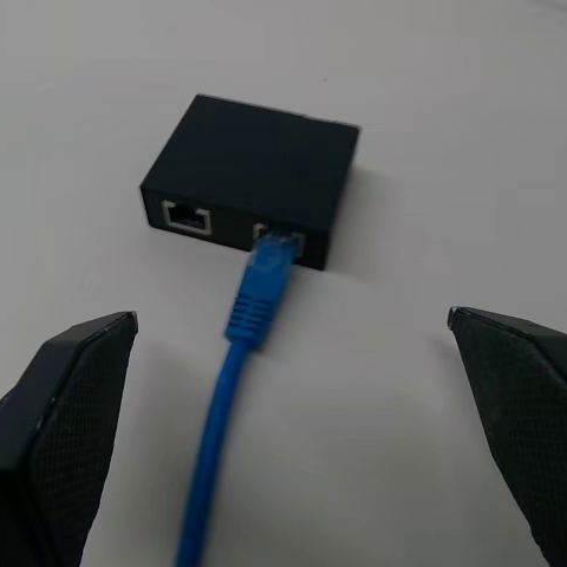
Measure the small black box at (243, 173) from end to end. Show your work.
True size ~ 5.2 cm
Endpoints: (161, 153), (339, 198)
Apparent size = sqrt((339 - 161)**2 + (198 - 153)**2) = 184 px
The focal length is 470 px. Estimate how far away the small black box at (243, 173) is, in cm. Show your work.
Depth = focal length * true size / apparent size = 470 * 5.2 / 184 = 13.3 cm
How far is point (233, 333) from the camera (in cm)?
11.2
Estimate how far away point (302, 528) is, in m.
0.10
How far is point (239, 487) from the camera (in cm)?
10.0
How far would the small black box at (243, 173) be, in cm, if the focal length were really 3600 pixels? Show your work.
Depth = focal length * true size / apparent size = 3600 * 5.2 / 184 = 101.7 cm
